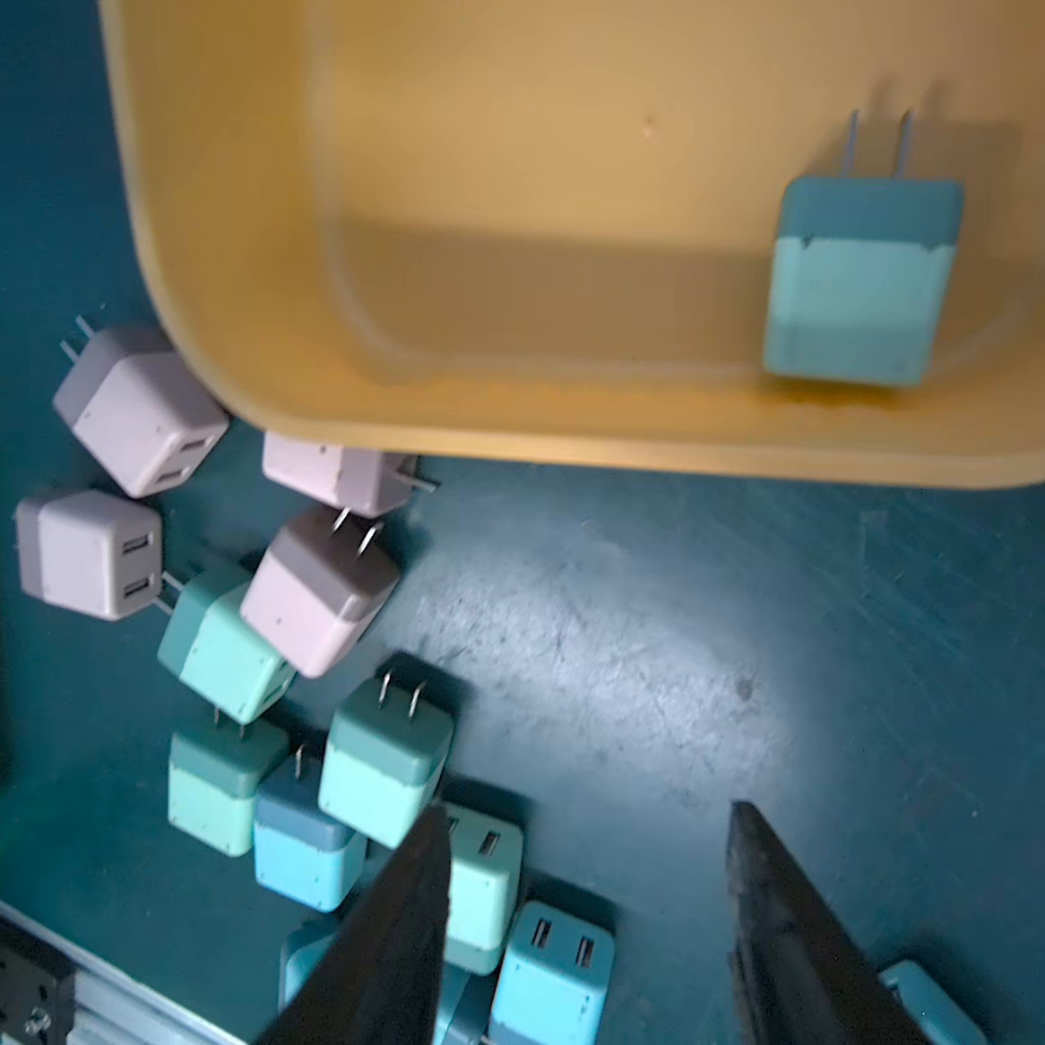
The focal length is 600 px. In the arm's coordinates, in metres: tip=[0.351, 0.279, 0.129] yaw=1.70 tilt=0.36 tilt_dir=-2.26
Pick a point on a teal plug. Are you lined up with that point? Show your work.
Teal plug: pixel (864, 252)
Spot straight below the gripper: (674, 599)
Offset right in the picture ≈ 0.045 m
Offset up in the picture ≈ 0.097 m
Picture right, in the arm's axes = (cos(yaw), sin(yaw)) = (cos(1.70), sin(1.70)) = (-0.129, 0.992)
Picture up, in the arm's axes = (-sin(yaw), cos(yaw)) = (-0.992, -0.129)
Move = offset right * picture right + offset up * picture up = 0.045 * (-0.129, 0.992) + 0.097 * (-0.992, -0.129) = (-0.102, 0.032) m
Target = tip + move = (0.351, 0.279) + (-0.102, 0.032) = (0.249, 0.311) m
Length of the move = sqrt((-0.102)^2 + 0.032^2) = 0.107 m
Lined up (within 0.02 m)? 0.107 >= 0.02, so no
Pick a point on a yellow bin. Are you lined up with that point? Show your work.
Yellow bin: pixel (452, 199)
Spot straight below the gripper: (674, 599)
Offset right in the picture ≈ -0.074 m
Offset up in the picture ≈ 0.122 m
Picture right, in the arm's axes = (cos(yaw), sin(yaw)) = (cos(1.70), sin(1.70)) = (-0.129, 0.992)
Picture up, in the arm's axes = (-sin(yaw), cos(yaw)) = (-0.992, -0.129)
Move = offset right * picture right + offset up * picture up = -0.074 * (-0.129, 0.992) + 0.122 * (-0.992, -0.129) = (-0.111, -0.089) m
Target = tip + move = (0.351, 0.279) + (-0.111, -0.089) = (0.240, 0.190) m
Length of the move = sqrt((-0.111)^2 + (-0.089)^2) = 0.142 m
Lined up (within 0.02 m)? 0.142 >= 0.02, so no
